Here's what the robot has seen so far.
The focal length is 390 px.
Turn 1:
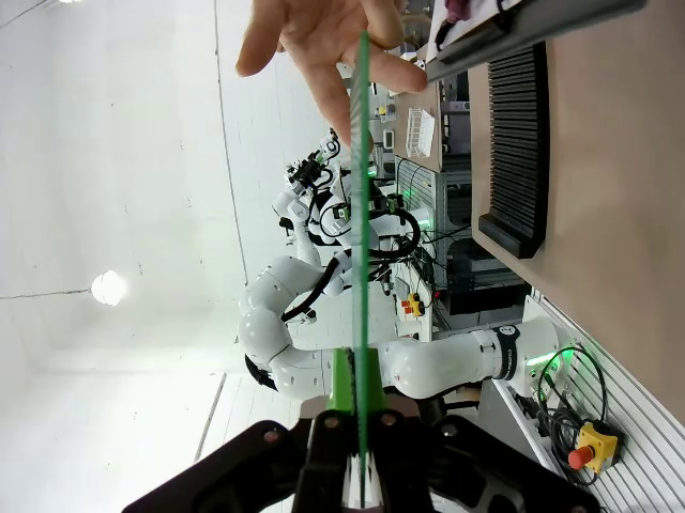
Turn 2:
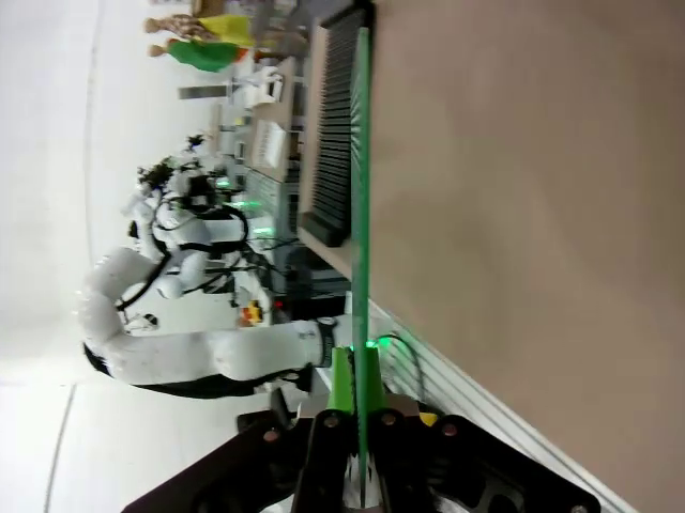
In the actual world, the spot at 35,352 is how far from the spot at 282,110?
Estimated: 4.27 m.
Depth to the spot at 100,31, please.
It's roughly 3.33 m from the lens.
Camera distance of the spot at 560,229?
The depth is 0.31 m.
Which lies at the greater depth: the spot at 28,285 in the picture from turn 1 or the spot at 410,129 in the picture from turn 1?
Probably the spot at 28,285 in the picture from turn 1.
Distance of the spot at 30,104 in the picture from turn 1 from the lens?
3.68 m from the camera.
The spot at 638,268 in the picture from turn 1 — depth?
Somewhere near 0.36 m.
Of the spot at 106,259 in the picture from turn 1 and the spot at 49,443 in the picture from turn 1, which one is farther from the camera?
Looks like the spot at 106,259 in the picture from turn 1.
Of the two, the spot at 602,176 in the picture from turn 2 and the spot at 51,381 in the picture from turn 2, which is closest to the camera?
The nearer one is the spot at 602,176 in the picture from turn 2.
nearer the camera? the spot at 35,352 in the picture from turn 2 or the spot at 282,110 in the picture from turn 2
the spot at 282,110 in the picture from turn 2
